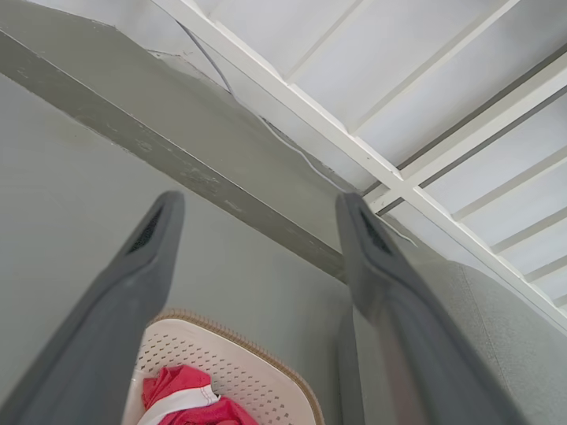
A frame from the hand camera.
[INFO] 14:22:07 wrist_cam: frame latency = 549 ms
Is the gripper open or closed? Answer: It is open.
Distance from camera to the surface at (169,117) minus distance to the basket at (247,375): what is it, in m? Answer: ~0.206 m
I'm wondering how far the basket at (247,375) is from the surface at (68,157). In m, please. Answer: ~0.441 m
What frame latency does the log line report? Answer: The log line reports a frame latency of 549 ms.
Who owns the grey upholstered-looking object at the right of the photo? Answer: The photo cannot show that.
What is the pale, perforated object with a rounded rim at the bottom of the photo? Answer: A basket.
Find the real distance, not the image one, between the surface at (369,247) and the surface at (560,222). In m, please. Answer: ~1.141 m
